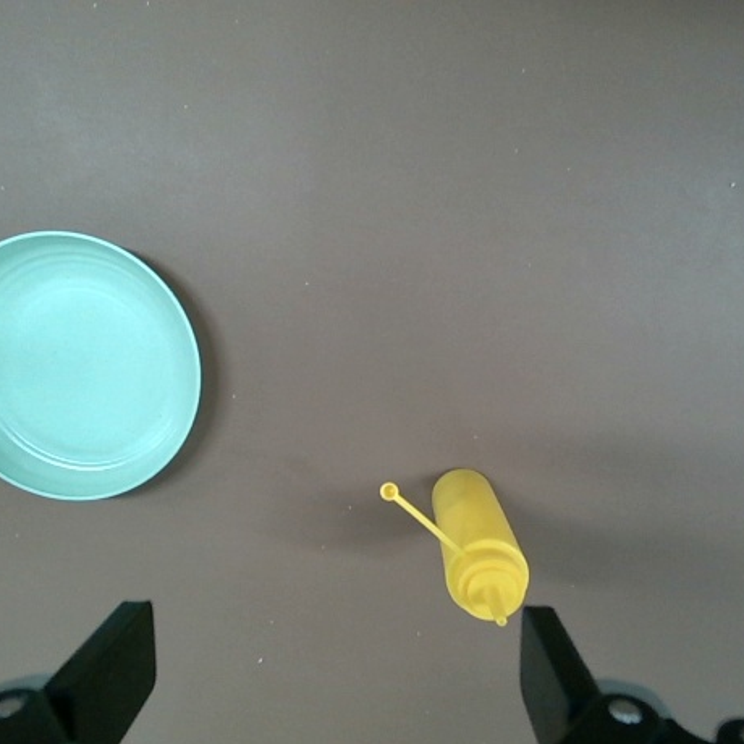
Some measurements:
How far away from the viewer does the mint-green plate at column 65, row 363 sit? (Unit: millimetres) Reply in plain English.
Seen from the camera, the mint-green plate lies at a depth of 472 mm.

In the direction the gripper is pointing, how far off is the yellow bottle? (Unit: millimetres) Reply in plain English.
Measured along the approach axis, the fingertips are short of the yellow bottle by 171 mm.

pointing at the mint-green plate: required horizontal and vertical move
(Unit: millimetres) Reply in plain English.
The sideways and vertical offset from the gripper's axis to the mint-green plate is 228 mm to the left and 44 mm up.

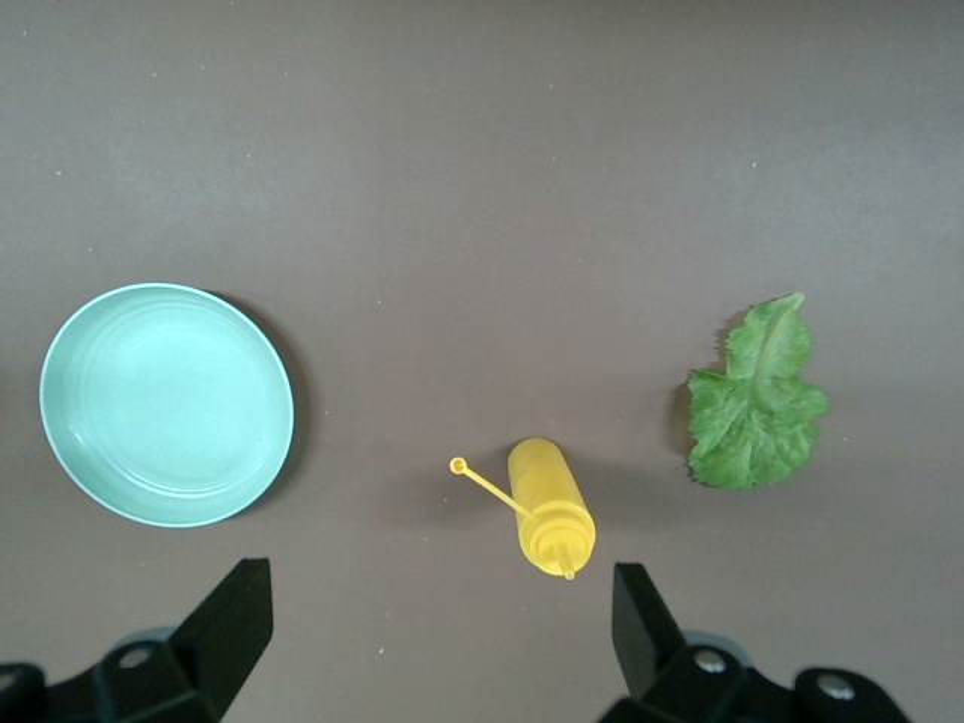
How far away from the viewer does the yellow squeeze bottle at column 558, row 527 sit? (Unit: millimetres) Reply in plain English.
Seen from the camera, the yellow squeeze bottle at column 558, row 527 lies at a depth of 349 mm.

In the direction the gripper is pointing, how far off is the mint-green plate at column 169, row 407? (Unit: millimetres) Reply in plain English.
Measured along the approach axis, the fingertips are short of the mint-green plate by 316 mm.

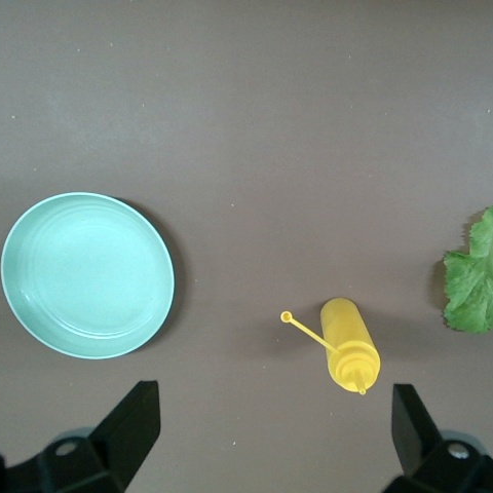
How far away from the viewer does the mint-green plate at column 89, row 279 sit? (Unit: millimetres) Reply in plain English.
Seen from the camera, the mint-green plate lies at a depth of 477 mm.

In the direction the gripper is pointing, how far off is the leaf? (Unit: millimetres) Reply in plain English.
Measured along the approach axis, the fingertips are short of the leaf by 310 mm.

